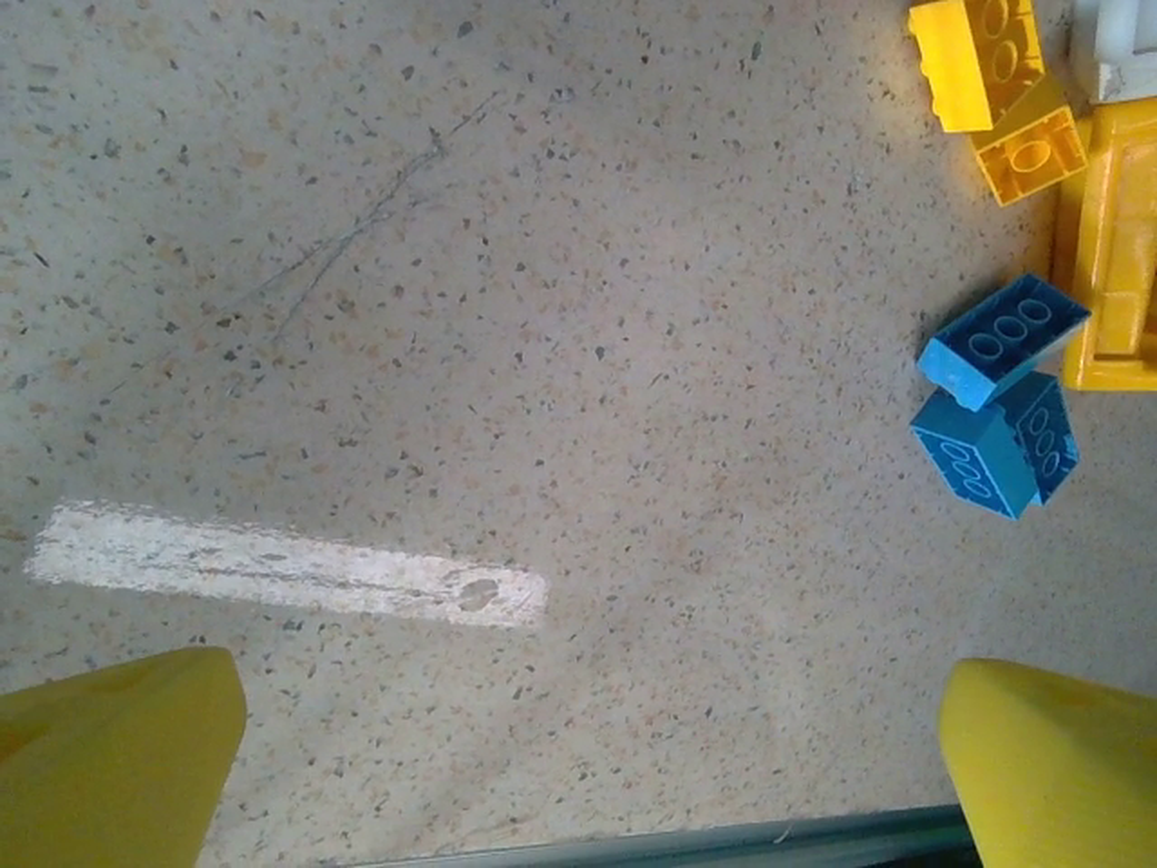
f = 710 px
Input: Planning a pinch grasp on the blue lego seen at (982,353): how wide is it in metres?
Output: 0.035 m
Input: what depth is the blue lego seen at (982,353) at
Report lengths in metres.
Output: 0.289 m
